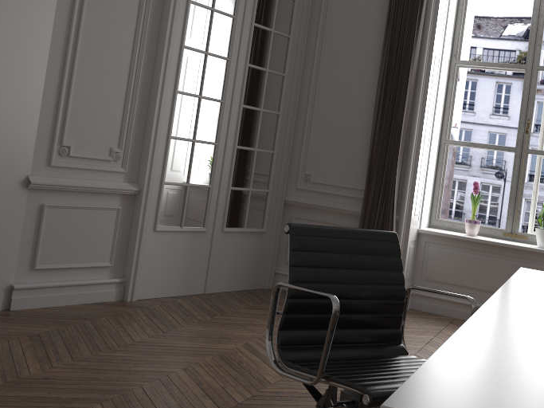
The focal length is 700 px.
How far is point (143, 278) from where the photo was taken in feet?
16.8

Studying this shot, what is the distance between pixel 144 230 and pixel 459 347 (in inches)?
143

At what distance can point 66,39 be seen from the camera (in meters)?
4.40

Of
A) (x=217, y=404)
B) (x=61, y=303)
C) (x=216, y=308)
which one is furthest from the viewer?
(x=216, y=308)

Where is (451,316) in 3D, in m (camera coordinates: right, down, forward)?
(1.51, 0.94, 5.99)

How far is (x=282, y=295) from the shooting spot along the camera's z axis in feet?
19.6

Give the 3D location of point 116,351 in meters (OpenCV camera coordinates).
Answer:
(-0.82, 0.77, 3.85)

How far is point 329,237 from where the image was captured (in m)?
2.42

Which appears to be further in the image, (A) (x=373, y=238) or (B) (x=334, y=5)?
(B) (x=334, y=5)

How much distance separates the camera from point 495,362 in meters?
1.58

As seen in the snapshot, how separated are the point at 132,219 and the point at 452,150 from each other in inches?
207

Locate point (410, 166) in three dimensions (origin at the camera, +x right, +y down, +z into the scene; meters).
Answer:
(1.14, -0.30, 5.74)

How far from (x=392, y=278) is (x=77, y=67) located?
2827mm

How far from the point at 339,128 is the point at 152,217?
1.87 meters

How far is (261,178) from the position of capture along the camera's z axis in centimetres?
593

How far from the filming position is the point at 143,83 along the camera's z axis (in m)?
4.91

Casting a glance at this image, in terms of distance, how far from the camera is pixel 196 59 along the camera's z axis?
518cm

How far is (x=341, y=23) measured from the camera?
6.03 m

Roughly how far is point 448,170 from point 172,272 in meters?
4.88

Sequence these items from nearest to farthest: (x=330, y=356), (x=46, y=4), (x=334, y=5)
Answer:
(x=330, y=356) → (x=46, y=4) → (x=334, y=5)

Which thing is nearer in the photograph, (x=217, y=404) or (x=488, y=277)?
(x=217, y=404)

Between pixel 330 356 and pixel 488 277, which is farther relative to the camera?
pixel 488 277

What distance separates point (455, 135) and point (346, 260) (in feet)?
22.9
